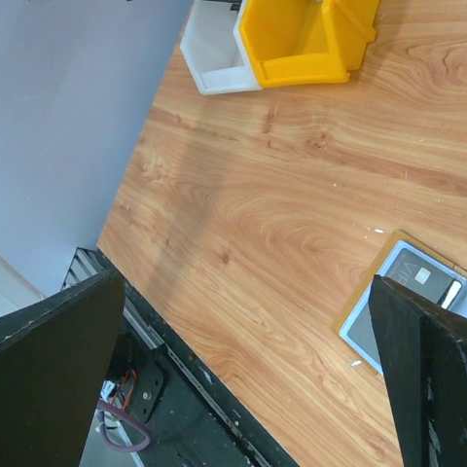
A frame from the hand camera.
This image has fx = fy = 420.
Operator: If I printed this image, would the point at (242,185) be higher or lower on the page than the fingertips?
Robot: Higher
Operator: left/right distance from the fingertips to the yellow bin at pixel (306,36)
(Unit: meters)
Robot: 0.057m to the right
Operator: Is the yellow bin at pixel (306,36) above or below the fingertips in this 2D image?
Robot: Above
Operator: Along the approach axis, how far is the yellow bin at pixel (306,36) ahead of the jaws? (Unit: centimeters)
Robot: Roughly 39.5cm
